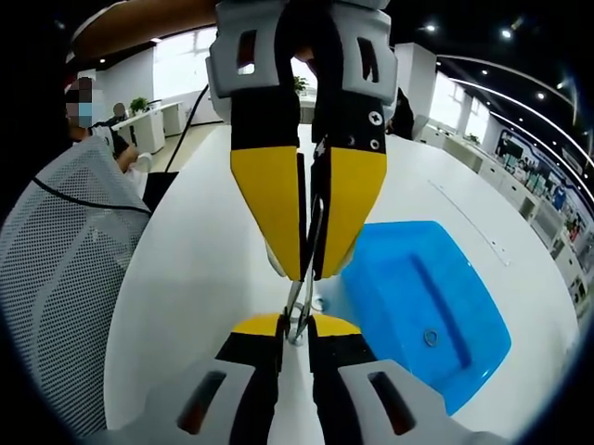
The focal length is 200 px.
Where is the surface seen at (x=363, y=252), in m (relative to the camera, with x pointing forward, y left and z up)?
(0.139, -0.047, -0.019)

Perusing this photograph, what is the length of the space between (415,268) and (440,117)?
17.573ft

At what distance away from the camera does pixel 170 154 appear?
236.5 centimetres

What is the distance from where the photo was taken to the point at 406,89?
2.875m

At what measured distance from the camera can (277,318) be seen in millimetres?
93

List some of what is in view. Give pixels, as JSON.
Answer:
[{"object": "slim tweezers", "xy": [302, 301]}]

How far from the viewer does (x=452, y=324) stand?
135 mm

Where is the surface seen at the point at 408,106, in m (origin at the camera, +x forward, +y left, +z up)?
(1.623, -1.212, 1.332)

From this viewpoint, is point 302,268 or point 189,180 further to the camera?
point 189,180

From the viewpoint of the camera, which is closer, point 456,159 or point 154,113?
point 456,159

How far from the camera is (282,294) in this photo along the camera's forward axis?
16.6 cm

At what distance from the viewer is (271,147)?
55 mm

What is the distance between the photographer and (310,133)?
1.944 ft

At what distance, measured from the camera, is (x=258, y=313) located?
149 mm

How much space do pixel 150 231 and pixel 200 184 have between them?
0.126 meters

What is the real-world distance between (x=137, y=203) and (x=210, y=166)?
0.178m

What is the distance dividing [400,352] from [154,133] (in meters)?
3.609
